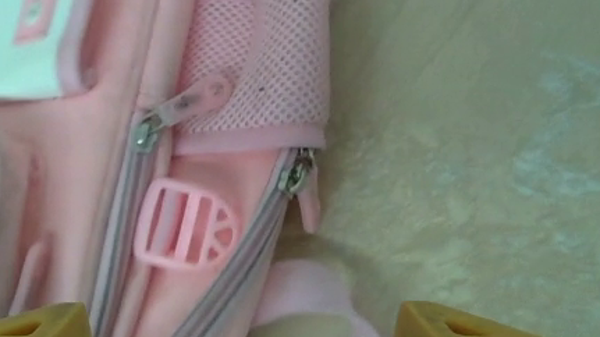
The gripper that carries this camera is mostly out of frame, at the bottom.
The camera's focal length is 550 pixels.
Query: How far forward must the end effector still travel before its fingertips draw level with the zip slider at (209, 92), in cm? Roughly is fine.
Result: about 14 cm
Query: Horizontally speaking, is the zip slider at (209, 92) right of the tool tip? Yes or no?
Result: no
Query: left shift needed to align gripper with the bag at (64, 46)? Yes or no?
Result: yes
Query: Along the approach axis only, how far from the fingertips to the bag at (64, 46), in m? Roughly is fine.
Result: about 0.16 m
